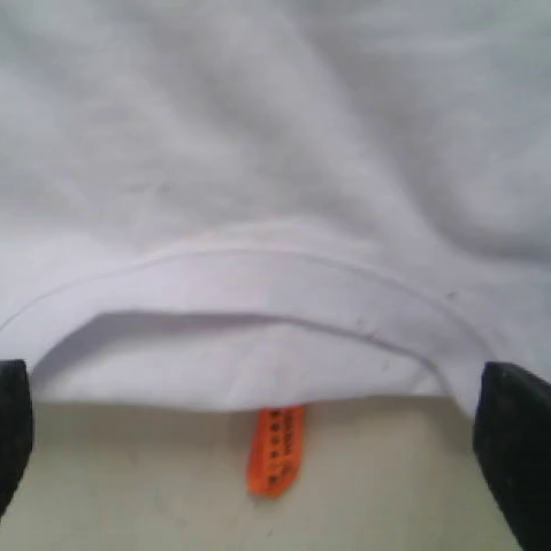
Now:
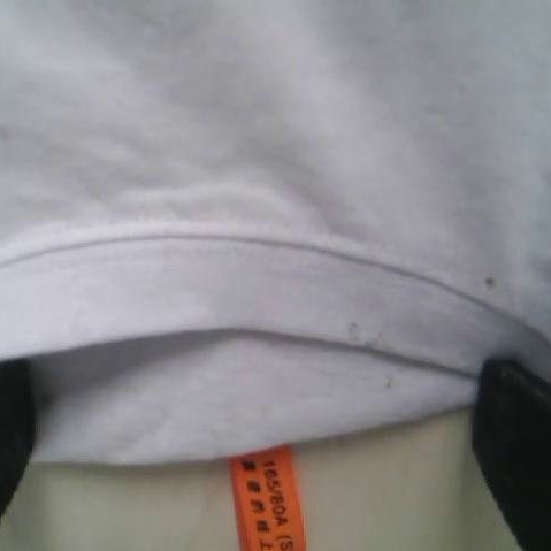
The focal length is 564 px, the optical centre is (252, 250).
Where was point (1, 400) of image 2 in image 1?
on the gripper
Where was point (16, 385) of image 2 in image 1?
on the gripper
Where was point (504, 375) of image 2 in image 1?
on the gripper
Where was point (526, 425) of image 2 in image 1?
on the gripper
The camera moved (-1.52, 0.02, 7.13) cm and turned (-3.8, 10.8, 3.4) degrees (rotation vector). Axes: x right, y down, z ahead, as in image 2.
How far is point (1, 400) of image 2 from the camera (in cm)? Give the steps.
Same point in image 1: it moves with the camera, so can't triangulate
Depth ≈ 10.5 cm
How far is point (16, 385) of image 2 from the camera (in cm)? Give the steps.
Same point in image 1: it moves with the camera, so can't triangulate
Depth ≈ 11.1 cm
